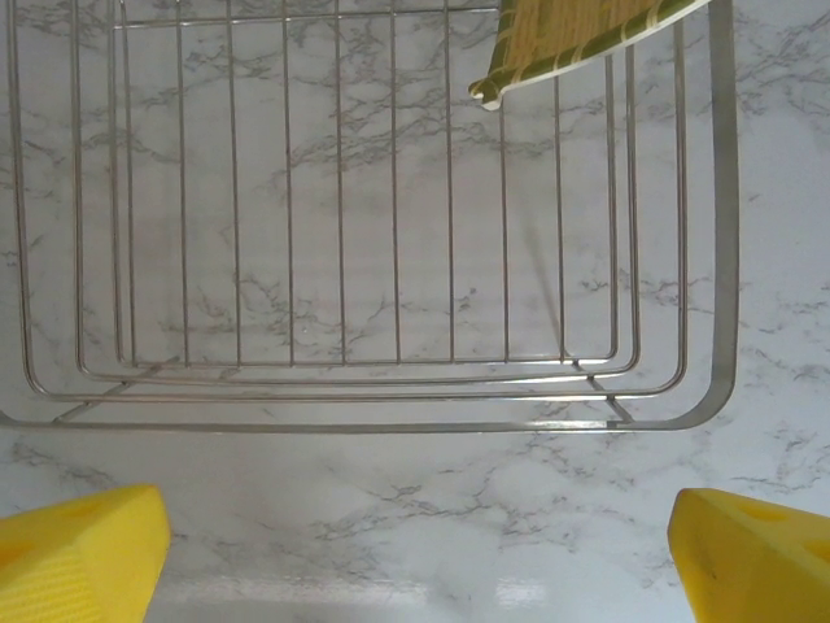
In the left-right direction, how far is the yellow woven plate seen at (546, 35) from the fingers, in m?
right by 0.06 m
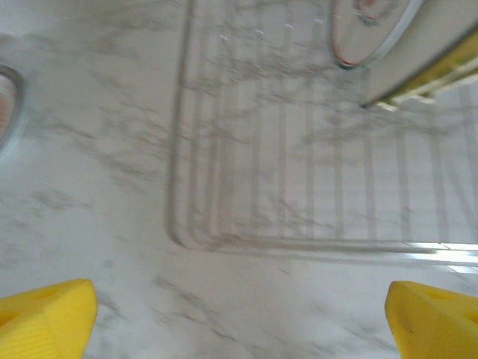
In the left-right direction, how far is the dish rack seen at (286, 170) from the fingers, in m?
right by 0.05 m
